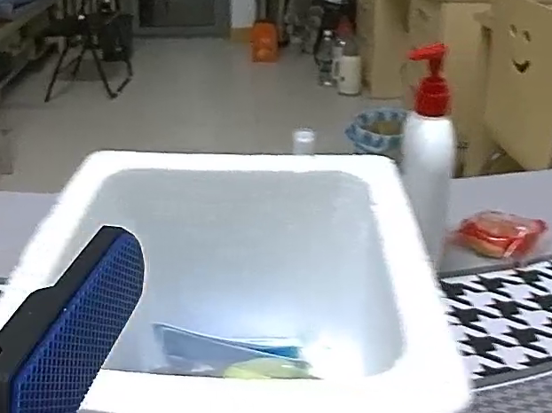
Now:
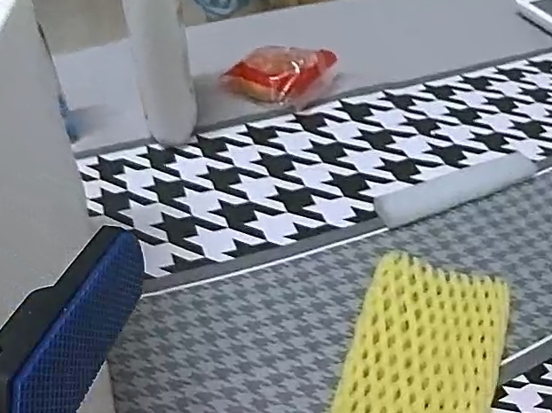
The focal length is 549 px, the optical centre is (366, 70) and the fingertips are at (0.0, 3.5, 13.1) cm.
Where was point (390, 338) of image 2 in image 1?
out of view
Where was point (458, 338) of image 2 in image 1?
out of view
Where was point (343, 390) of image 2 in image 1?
out of view
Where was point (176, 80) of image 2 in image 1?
[437, 237]
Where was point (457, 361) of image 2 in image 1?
out of view
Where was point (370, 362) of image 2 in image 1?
out of view
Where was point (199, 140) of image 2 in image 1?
[442, 284]
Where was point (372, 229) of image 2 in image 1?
out of view
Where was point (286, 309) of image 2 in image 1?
out of view
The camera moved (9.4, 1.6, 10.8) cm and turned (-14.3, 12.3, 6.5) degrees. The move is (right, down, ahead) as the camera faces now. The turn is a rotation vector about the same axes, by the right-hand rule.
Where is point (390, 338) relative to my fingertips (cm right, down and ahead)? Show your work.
Same point in image 1: out of view, so can't triangulate
Depth by eye ≈ 22.7 cm
Right of the camera ≈ 1.1 cm
Down from the camera ≈ 12.1 cm
Offset = (right, down, depth) - fingertips = (1.1, 12.1, 22.7) - (0.0, 3.5, 13.1) = (1.1, 8.6, 9.6) cm
If I closed now, would that point be between the fingertips? no
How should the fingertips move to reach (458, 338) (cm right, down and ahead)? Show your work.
Same point in image 1: out of view, so can't triangulate
Depth by eye ≈ 22.5 cm
Right of the camera ≈ 4.2 cm
Down from the camera ≈ 12.2 cm
Offset = (right, down, depth) - fingertips = (4.2, 12.2, 22.5) - (0.0, 3.5, 13.1) = (4.2, 8.7, 9.4) cm
If I closed now, would that point be between the fingertips? no
